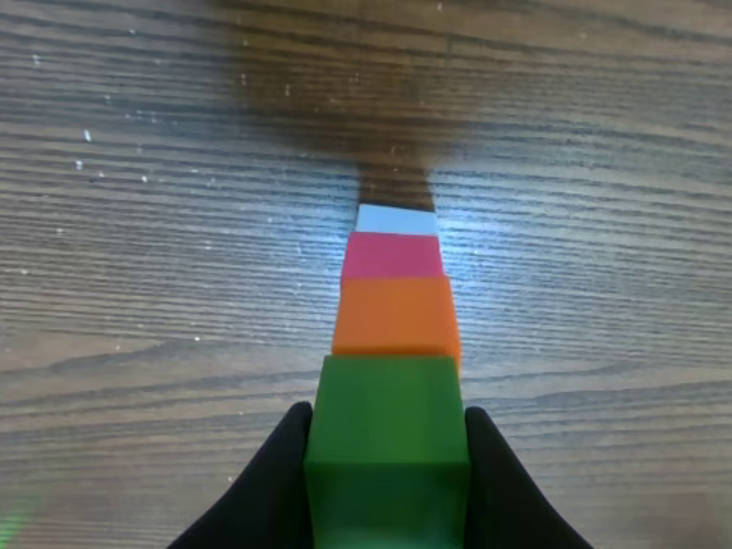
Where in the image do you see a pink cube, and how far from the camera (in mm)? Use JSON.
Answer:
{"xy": [395, 255], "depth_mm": 132}

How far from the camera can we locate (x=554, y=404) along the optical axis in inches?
8.15

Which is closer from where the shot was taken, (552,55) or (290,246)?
(552,55)

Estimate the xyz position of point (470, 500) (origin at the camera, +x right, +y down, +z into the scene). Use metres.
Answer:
(0.016, 0.035, 0.075)

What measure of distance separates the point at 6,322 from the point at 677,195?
9.81 inches

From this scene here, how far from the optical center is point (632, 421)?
8.26 inches

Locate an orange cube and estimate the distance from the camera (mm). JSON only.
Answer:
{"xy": [397, 317], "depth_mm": 108}

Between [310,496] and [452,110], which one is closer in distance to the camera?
[310,496]

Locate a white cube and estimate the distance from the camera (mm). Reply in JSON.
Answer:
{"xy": [397, 218], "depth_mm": 161}

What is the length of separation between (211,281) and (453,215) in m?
0.090

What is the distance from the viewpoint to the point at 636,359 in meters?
0.193

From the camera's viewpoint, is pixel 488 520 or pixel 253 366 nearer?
pixel 488 520

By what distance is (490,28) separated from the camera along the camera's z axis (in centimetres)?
14.0

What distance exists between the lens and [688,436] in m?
0.212

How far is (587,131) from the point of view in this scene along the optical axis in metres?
0.152

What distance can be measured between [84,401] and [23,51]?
13.8 centimetres

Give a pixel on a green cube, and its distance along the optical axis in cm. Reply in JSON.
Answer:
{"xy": [385, 388], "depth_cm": 9.0}

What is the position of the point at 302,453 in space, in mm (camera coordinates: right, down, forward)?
(-10, 27, 77)

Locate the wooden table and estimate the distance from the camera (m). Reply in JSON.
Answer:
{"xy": [671, 229], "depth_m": 0.166}

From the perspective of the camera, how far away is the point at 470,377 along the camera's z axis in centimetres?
20.2

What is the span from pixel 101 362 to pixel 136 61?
0.120m

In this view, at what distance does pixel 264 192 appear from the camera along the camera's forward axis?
0.168 m
